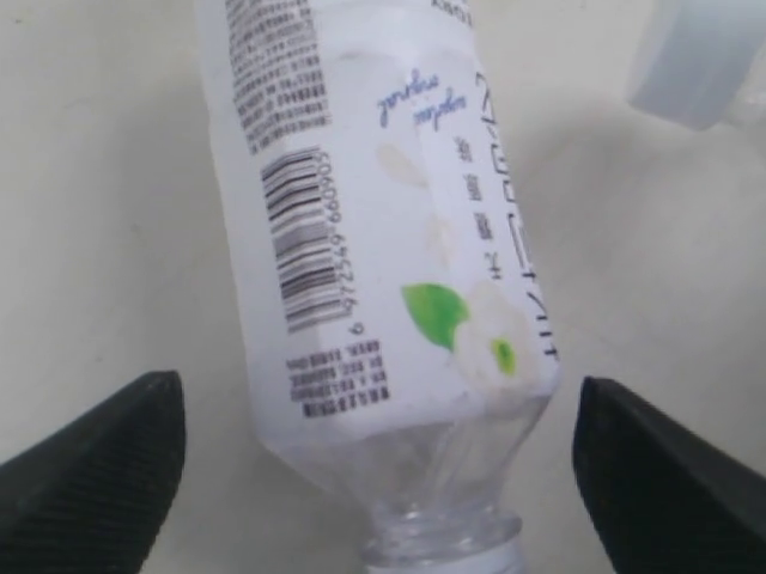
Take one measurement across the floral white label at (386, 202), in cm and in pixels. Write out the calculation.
Real size ≈ 5.7 cm
Edge pixels: (227, 227), (509, 183)
Size in pixels = √((509 - 227)² + (227 - 183)²) = 285 px
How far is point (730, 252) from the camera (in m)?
0.162
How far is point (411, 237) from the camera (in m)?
0.103
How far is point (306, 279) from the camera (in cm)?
10.4
